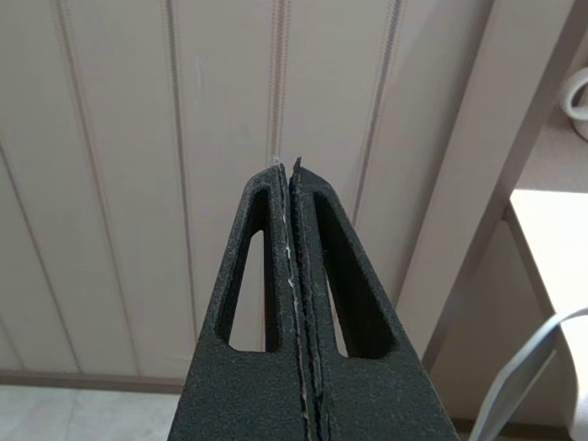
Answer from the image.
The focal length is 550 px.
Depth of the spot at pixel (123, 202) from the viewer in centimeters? I'd estimate 70.0 centimetres.
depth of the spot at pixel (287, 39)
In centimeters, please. The depth is 56.0 centimetres.
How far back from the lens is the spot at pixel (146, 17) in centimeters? It's 53.6 centimetres away.
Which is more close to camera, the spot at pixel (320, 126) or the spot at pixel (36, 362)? The spot at pixel (320, 126) is nearer.
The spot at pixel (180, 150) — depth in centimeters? I'd say 64.8 centimetres.
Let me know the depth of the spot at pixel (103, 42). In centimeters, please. 55.2 centimetres, roughly.
